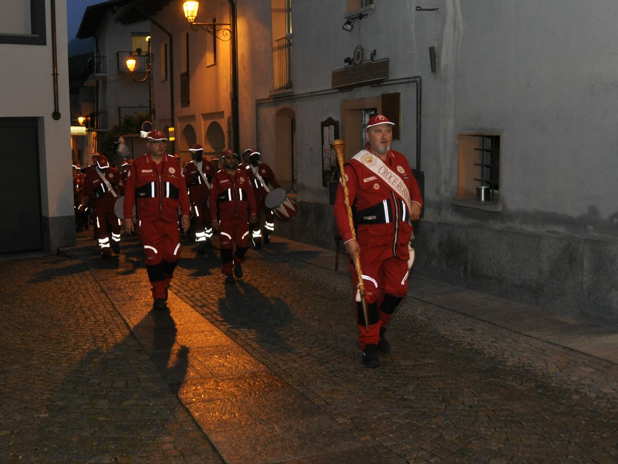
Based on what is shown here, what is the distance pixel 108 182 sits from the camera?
1388 cm

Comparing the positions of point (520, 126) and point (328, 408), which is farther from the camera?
point (520, 126)

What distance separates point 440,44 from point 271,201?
13.1 ft

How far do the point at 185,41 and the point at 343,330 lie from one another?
18933 millimetres

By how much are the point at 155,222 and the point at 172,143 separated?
17.0 metres

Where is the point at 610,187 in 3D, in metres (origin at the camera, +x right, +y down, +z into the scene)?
(3.24, -0.48, 8.17)

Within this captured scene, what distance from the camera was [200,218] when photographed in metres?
14.8

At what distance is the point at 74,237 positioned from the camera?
15728 mm

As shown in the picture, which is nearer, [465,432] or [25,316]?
[465,432]

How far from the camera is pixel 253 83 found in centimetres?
1924

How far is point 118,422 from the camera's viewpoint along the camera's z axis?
548cm

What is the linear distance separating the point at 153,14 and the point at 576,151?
78.3ft

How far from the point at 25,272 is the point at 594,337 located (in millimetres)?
9482

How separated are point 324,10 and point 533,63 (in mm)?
6729

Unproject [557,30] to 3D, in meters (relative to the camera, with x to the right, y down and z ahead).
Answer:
(2.86, -2.31, 8.73)

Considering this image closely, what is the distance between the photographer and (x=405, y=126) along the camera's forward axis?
1218 centimetres

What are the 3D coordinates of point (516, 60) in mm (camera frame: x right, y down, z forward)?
(2594, -2138, 9478)

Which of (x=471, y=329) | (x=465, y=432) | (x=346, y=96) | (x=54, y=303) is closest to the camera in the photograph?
(x=465, y=432)

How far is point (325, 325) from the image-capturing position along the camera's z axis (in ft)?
27.8

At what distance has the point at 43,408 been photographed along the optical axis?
579 cm

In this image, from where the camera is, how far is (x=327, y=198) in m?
15.3

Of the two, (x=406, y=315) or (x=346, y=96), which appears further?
(x=346, y=96)

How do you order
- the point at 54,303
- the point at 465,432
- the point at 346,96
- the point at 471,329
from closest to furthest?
the point at 465,432, the point at 471,329, the point at 54,303, the point at 346,96
